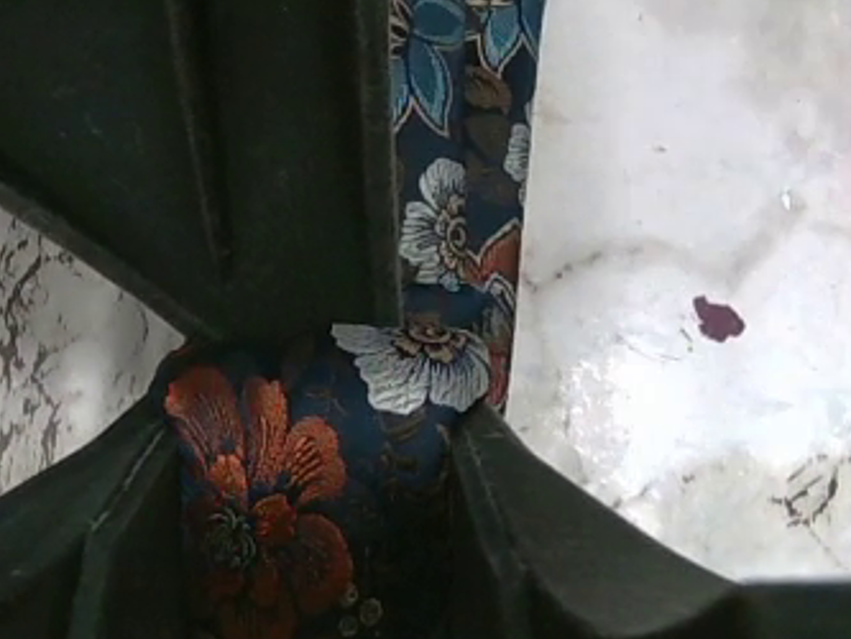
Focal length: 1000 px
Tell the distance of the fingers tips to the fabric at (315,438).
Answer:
around 2.6 cm
